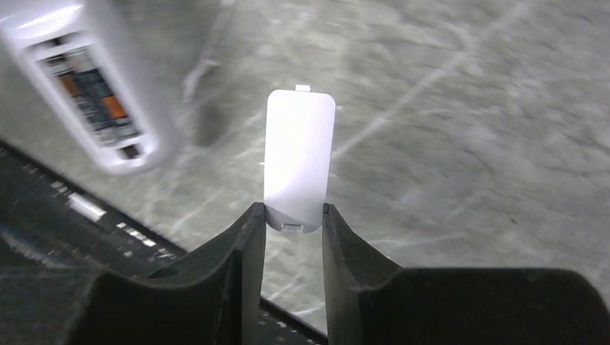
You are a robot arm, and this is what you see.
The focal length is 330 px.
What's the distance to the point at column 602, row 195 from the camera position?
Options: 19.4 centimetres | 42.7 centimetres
19.4 centimetres
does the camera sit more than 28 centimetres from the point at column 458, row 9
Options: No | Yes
No
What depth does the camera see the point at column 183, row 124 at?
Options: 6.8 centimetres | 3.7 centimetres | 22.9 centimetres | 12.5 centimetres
22.9 centimetres
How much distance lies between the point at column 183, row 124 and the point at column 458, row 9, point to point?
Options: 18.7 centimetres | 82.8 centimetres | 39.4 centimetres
18.7 centimetres
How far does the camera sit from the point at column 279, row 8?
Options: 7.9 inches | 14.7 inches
7.9 inches
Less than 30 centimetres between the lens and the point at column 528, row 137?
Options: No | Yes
Yes
